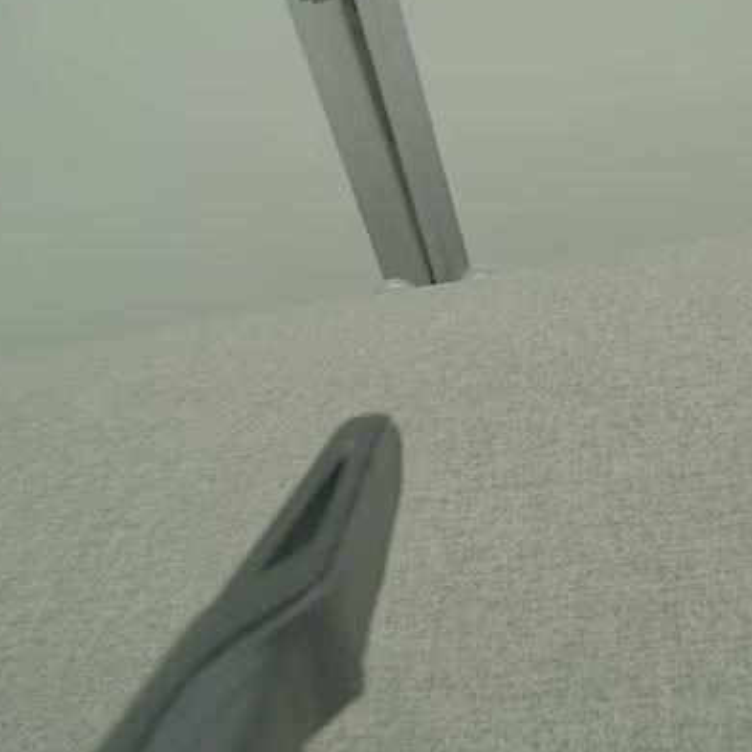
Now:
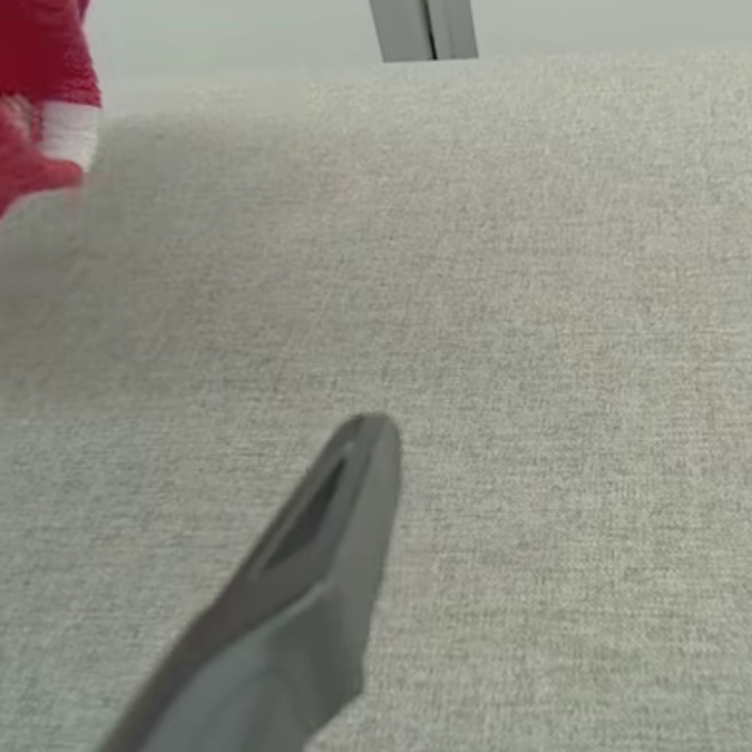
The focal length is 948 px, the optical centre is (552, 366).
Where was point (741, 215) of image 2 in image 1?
[726, 424]
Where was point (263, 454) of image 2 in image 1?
hidden
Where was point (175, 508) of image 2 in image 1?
out of view
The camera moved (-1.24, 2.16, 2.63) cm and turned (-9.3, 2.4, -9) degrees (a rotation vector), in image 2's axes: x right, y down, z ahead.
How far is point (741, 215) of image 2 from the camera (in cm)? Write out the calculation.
In image 1: (726, 424)
Lens distortion: small
Corrected for the turn = (726, 424) rotated by (9.3, -2.4, 9) degrees = (686, 294)
Parallax in y = 294 - 215 = 79 px
Pixels from centre = 294 - 366 = -72 px
Depth = (focal length × move down - pixels from centre × move ahead) / parallax = (948 × 2.16 - (-72) × 2.63) / 79 = (2047.68 - (-189.36)) / 79 = 2237.04 / 79 = 28.3 cm
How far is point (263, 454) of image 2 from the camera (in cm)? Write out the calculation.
In image 1: hidden, so can't triangulate
Depth ≈ 22.0 cm
